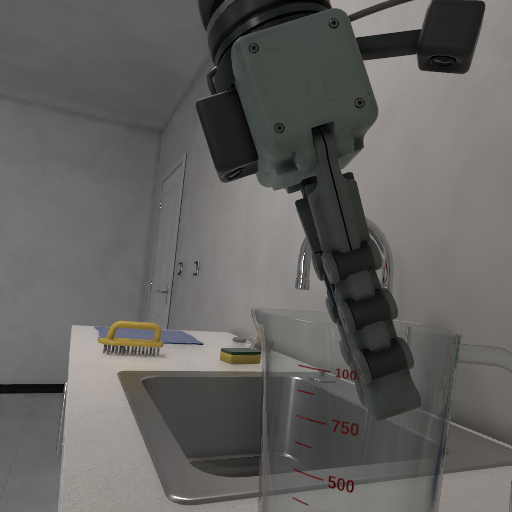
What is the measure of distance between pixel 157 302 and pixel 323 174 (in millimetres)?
3335

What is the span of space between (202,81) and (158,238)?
1433 mm

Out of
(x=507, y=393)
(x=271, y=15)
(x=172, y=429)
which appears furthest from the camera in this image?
(x=172, y=429)

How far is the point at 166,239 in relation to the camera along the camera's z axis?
3347mm

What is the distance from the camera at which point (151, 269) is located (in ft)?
12.28

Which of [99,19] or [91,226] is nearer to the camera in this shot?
[99,19]

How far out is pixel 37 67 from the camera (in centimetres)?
309.0

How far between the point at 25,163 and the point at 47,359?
5.829 feet

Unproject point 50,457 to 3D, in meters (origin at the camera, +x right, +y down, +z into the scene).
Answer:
(-1.220, 1.196, 2.447)

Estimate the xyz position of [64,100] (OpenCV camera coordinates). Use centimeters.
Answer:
(-169.2, -137.4, 364.3)

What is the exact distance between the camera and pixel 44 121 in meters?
3.78

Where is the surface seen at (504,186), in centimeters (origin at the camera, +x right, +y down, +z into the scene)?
(42.1, -11.8, 69.8)

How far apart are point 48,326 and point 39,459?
1.56 meters

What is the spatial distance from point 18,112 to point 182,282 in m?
2.42

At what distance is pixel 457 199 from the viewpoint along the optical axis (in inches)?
30.84

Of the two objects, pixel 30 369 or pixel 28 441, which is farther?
pixel 30 369

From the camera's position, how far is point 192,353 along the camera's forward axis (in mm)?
1169

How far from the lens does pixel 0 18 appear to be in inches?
99.12

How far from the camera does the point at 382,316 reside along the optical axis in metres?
0.18

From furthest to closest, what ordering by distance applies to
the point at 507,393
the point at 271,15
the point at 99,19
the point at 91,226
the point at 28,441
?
the point at 91,226 → the point at 28,441 → the point at 99,19 → the point at 507,393 → the point at 271,15

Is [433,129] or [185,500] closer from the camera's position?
[185,500]

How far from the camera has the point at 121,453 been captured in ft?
1.53

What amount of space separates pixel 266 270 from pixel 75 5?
77.85 inches
